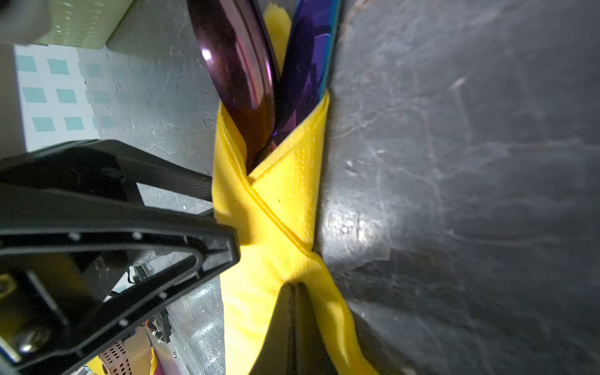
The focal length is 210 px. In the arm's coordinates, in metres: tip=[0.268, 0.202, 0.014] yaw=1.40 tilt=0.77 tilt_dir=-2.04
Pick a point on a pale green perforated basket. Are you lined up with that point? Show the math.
Pale green perforated basket: pixel (84, 20)
Where the gripper would land if lowered vertically: (299, 292)
Offset right in the image ≈ -0.215 m
Offset up in the image ≈ 0.150 m
Image right, in the arm's axes = (cos(yaw), sin(yaw)) = (cos(1.40), sin(1.40)) = (0.170, 0.985)
Image up, in the arm's axes = (-sin(yaw), cos(yaw)) = (-0.985, 0.170)
Move = offset right × image right + offset up × image up = -0.215 × (0.170, 0.985) + 0.150 × (-0.985, 0.170) = (-0.184, -0.186) m
Target = tip + move = (0.268, 0.202) + (-0.184, -0.186) = (0.084, 0.016) m
Distance to move = √((-0.184)² + (-0.186)²) = 0.262 m
Lined up (within 0.02 m)? 0.262 ≥ 0.02, so no
